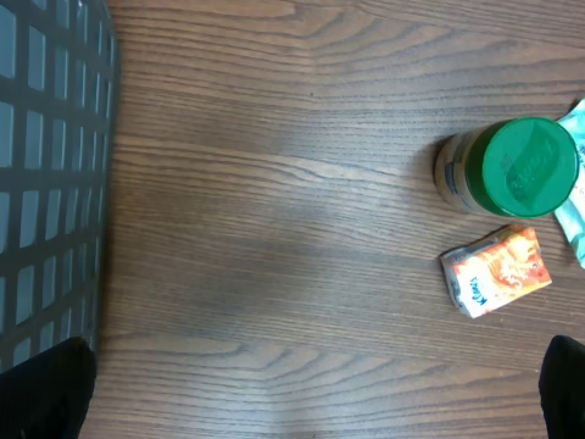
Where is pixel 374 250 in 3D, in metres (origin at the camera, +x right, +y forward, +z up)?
(0.070, 0.336, -0.027)

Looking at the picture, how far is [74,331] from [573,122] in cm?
41.7

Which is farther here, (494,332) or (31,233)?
(494,332)

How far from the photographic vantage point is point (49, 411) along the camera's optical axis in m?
0.080

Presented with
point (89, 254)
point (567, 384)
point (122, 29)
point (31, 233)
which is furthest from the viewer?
point (122, 29)

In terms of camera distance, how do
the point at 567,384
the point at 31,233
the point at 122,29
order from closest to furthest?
the point at 567,384 < the point at 31,233 < the point at 122,29

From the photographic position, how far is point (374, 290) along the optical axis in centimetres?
33.9

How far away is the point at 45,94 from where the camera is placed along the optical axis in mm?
197

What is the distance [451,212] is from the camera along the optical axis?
13.19 inches

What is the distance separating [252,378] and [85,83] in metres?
0.259

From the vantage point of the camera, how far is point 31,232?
0.198 m

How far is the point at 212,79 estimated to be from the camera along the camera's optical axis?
32.2 cm

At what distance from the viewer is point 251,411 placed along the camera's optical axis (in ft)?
1.134

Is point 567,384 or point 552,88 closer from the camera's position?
point 567,384

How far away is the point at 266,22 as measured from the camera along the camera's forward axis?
1.046 feet

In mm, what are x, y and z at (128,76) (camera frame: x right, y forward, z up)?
(-131, 320, 115)

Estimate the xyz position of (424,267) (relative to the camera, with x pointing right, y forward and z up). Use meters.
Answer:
(0.114, 0.338, -0.042)

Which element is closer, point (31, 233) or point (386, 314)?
point (31, 233)

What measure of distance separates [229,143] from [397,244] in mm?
165

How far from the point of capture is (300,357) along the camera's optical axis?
0.343 meters

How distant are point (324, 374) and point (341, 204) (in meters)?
0.150

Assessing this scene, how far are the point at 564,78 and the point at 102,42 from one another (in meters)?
0.361

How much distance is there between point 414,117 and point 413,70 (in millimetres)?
39
